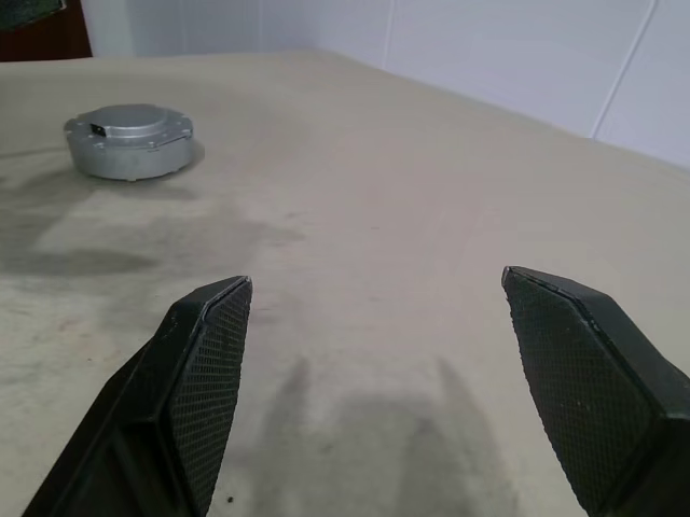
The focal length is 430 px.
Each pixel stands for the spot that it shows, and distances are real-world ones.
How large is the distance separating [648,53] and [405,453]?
55.4 centimetres

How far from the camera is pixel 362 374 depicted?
18.5 centimetres

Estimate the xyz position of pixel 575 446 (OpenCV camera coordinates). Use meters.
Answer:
(0.041, 0.033, 0.073)

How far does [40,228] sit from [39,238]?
0.011 metres

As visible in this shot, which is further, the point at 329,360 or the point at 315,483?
the point at 329,360

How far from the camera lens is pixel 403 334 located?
209 mm

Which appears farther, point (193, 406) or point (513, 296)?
point (513, 296)

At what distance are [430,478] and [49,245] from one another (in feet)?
0.751

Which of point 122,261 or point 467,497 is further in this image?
point 122,261

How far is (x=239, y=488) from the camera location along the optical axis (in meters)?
0.138

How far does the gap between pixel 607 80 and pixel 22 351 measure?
63.3cm

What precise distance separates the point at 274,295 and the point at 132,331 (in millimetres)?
69

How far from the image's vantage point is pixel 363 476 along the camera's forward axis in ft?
0.483

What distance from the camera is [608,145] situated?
21.21 inches

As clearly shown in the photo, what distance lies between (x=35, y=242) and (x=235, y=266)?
11.3 centimetres

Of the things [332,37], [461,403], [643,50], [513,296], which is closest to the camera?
[513,296]

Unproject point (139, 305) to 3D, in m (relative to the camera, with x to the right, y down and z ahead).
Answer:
(-0.098, 0.023, 0.204)

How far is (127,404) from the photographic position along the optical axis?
0.198 ft

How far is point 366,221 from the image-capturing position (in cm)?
29.5

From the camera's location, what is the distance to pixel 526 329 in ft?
0.301

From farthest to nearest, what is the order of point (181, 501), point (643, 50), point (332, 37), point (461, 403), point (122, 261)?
point (332, 37) > point (643, 50) > point (122, 261) > point (461, 403) > point (181, 501)

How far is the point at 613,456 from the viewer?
2.50 inches

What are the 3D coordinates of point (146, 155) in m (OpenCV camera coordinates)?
(-0.136, -0.072, 0.293)
